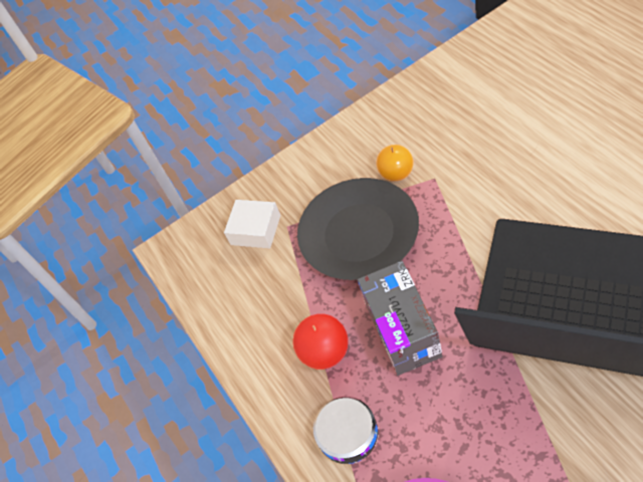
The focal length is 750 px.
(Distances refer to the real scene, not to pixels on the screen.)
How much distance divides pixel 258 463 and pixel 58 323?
70.9 centimetres

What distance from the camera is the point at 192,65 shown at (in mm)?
2482

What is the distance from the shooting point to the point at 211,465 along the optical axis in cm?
169.9

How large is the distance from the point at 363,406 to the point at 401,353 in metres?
0.09

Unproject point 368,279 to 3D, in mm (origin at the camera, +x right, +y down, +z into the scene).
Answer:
(66, 55, 1064)

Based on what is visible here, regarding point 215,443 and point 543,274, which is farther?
point 215,443

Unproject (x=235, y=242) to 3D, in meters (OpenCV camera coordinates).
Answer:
(-0.142, 0.002, 1.240)

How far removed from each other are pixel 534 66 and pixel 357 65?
105.0cm

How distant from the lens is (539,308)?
3.479 ft

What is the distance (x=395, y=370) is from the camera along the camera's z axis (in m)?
1.04

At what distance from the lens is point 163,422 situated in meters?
1.78

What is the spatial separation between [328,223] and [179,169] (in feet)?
3.64

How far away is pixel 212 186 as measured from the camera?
2168 millimetres

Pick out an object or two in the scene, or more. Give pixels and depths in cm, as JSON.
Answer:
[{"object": "plate", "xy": [358, 228], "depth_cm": 121.2}, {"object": "box", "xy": [401, 318], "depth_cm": 101.9}, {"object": "can", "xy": [346, 430], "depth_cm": 99.6}]

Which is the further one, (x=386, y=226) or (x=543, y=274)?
(x=386, y=226)

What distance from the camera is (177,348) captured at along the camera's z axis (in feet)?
6.20

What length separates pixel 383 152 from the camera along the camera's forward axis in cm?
122.6

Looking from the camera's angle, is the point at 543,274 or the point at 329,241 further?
the point at 329,241
